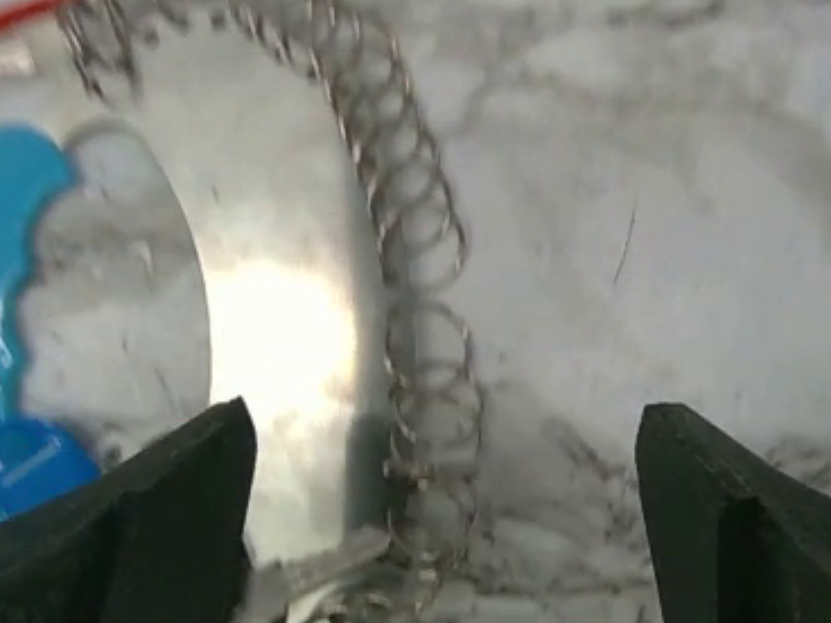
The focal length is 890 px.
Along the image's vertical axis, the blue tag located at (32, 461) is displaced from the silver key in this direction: up.
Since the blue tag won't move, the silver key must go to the left in the image to meet it.
